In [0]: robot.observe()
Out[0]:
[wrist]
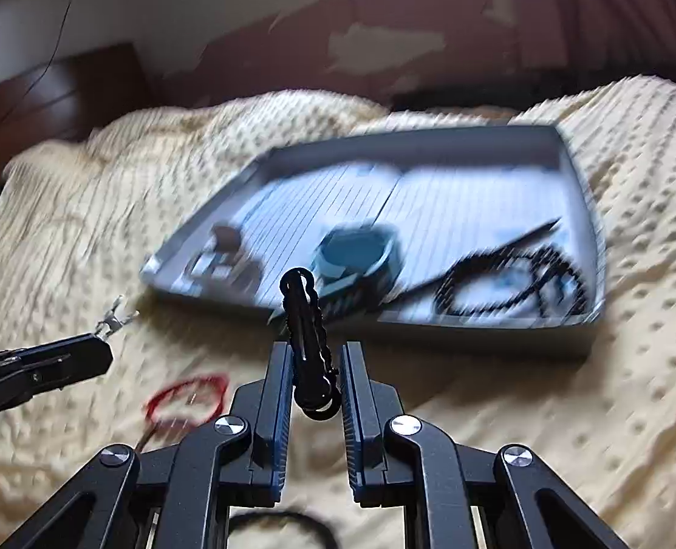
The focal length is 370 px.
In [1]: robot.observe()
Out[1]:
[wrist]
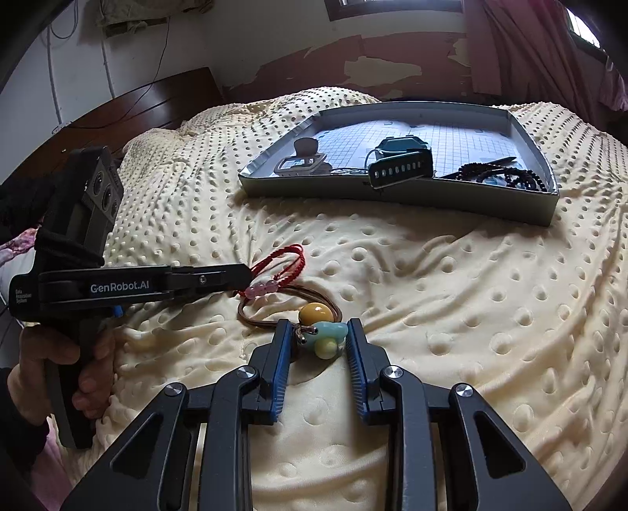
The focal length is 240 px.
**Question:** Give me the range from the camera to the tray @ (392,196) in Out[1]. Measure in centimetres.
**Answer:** 19.2 centimetres

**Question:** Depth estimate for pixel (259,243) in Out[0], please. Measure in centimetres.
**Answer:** 33.6 centimetres

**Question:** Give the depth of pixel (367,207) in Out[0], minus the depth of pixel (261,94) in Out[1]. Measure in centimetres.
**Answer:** -84.3 centimetres

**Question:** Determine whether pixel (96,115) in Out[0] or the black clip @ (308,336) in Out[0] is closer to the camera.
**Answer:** the black clip @ (308,336) in Out[0]

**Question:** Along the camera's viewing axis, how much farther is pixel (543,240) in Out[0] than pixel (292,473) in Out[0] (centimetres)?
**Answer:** 8.0 centimetres

